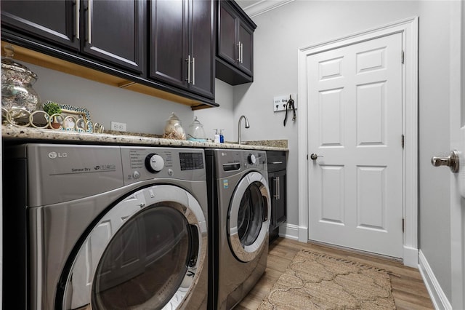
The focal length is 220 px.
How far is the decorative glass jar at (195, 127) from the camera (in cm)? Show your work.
Edges: (196, 116), (196, 141)
Physical size ≈ 23.1 cm
Size in the image = 141 - 116 = 25 px
Depth = focal length · physical size / size in the image = 220 · 23.1 / 25 = 203.3 cm
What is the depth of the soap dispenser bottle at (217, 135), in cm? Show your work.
Edges: (217, 128), (217, 143)
Physical size ≈ 15.6 cm
Size in the image = 143 - 128 = 15 px
Depth = focal length · physical size / size in the image = 220 · 15.6 / 15 = 228.8 cm
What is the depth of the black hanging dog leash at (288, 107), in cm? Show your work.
Edges: (289, 95), (285, 125)
Physical size ≈ 33.0 cm
Size in the image = √((289 - 285)² + (125 - 95)²) = 30 px
Depth = focal length · physical size / size in the image = 220 · 33.0 / 30 = 242.0 cm
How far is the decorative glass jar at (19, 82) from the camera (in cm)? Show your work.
Edges: (13, 48), (12, 114)
Physical size ≈ 31.1 cm
Size in the image = √((13 - 12)² + (114 - 48)²) = 66 px
Depth = focal length · physical size / size in the image = 220 · 31.1 / 66 = 103.7 cm
